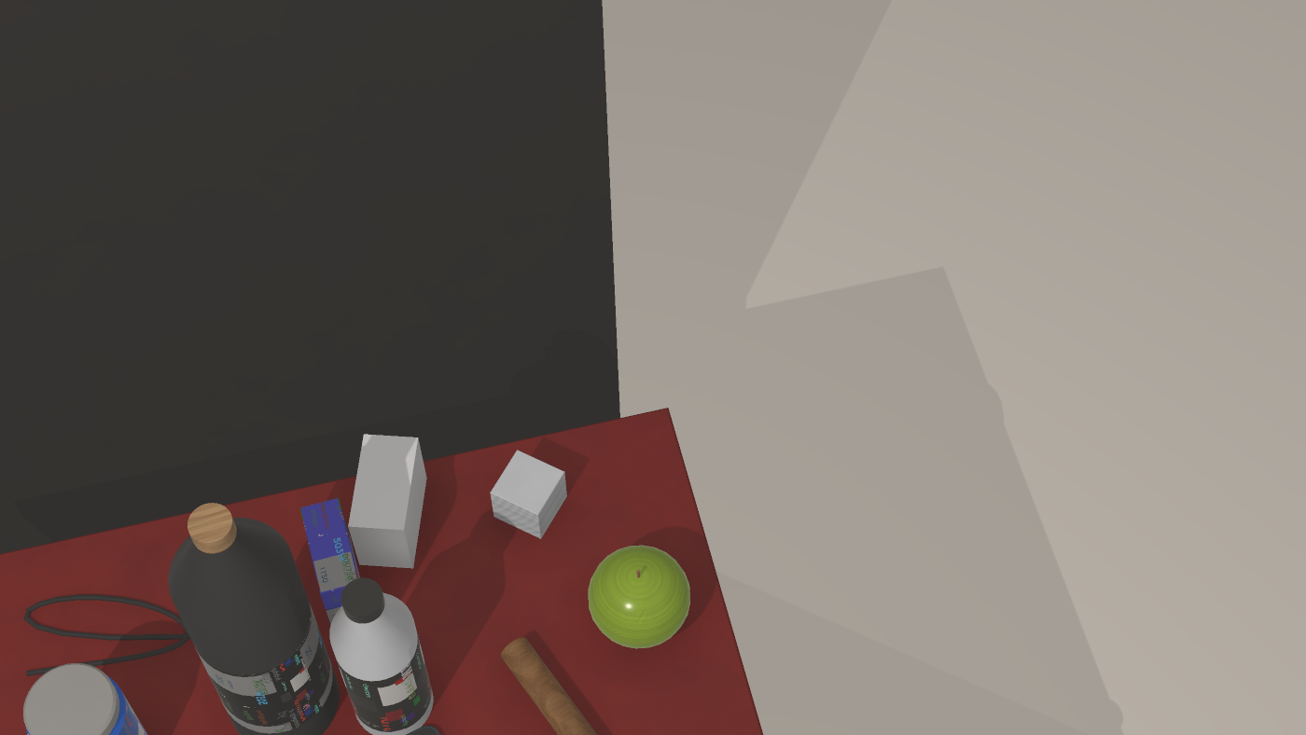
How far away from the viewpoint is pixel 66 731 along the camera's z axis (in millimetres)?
1515

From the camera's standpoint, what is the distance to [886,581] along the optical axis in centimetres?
257.5

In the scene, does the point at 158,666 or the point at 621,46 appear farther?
the point at 621,46

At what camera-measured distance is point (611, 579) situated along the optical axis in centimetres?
163.2

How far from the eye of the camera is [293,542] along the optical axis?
1730 mm

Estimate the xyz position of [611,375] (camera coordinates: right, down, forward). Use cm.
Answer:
(-4.5, 0.9, 225.0)

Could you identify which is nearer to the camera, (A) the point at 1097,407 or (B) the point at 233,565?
(B) the point at 233,565

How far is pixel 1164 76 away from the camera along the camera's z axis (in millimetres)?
2980

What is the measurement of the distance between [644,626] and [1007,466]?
3.711 feet

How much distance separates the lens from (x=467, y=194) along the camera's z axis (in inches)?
75.31

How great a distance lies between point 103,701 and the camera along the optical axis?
152.7 centimetres

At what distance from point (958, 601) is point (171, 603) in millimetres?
1157

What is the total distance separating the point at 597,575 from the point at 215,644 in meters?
0.323

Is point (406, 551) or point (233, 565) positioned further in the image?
point (406, 551)

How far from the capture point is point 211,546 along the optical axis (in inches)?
54.65

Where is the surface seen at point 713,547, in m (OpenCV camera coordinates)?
(0.075, 0.225, 2.601)

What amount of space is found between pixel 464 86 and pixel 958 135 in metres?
1.294
